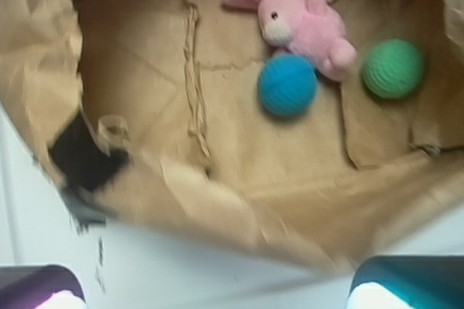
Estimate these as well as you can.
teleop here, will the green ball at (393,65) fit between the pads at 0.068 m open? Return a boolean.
true
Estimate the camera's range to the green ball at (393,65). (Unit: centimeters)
22.6 cm
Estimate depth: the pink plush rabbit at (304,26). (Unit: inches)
9.0 in
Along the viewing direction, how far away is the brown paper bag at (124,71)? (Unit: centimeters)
25.0 cm
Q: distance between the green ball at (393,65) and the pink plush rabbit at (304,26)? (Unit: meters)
0.065 m
